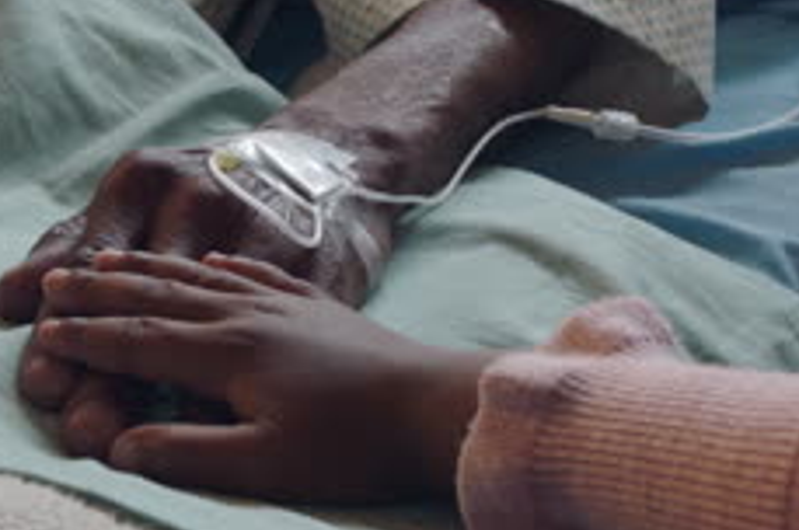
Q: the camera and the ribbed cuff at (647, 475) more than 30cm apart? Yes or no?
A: Yes
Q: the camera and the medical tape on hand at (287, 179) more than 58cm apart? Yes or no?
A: Yes
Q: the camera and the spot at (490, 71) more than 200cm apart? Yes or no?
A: No
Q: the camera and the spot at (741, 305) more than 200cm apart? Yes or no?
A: No
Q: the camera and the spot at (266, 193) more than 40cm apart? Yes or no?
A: Yes
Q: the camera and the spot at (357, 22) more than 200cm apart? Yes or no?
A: No
